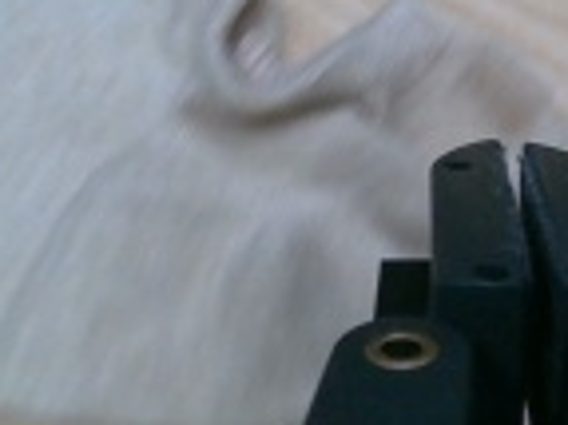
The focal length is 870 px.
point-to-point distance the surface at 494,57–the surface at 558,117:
1.6 cm
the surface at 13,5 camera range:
17.3 cm
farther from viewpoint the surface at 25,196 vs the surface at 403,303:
the surface at 25,196
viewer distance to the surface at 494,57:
14.8 cm
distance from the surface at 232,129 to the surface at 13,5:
5.3 cm
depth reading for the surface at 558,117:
14.2 cm
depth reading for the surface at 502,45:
15.2 cm
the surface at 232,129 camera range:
15.2 cm
